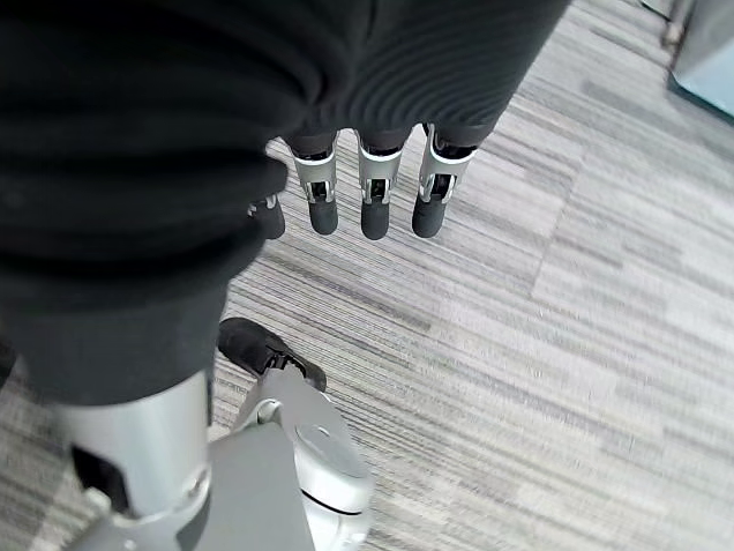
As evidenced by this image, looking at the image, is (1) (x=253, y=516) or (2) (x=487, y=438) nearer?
(1) (x=253, y=516)

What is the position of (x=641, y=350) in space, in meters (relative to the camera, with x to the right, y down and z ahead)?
(0.441, 0.122, 0.607)

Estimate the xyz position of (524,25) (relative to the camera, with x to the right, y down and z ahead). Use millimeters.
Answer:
(30, -48, 74)

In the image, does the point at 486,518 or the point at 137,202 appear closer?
the point at 137,202

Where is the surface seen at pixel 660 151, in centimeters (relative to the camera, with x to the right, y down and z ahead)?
(50.4, -21.1, 66.2)

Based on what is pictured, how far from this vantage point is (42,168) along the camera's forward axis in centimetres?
4.4

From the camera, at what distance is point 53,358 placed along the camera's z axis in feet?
0.169

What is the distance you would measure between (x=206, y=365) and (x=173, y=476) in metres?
0.023

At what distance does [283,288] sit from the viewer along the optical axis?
0.564m

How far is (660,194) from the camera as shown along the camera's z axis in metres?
0.650

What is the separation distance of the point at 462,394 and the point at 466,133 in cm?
51.1

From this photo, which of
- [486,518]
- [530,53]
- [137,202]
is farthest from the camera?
[486,518]

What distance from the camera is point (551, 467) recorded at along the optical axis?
562 mm

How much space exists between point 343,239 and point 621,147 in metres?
0.502

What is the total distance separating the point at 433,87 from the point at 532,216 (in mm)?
593

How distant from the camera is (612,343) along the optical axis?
1.977 feet

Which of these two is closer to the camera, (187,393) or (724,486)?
(187,393)

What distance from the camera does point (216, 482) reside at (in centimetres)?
13.7

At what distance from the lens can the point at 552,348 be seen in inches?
23.19

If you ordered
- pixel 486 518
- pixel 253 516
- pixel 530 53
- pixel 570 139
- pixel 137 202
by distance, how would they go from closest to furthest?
1. pixel 137 202
2. pixel 530 53
3. pixel 253 516
4. pixel 486 518
5. pixel 570 139

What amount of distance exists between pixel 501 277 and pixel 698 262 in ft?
1.142

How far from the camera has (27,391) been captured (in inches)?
19.78

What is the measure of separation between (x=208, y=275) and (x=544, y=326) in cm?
61.9
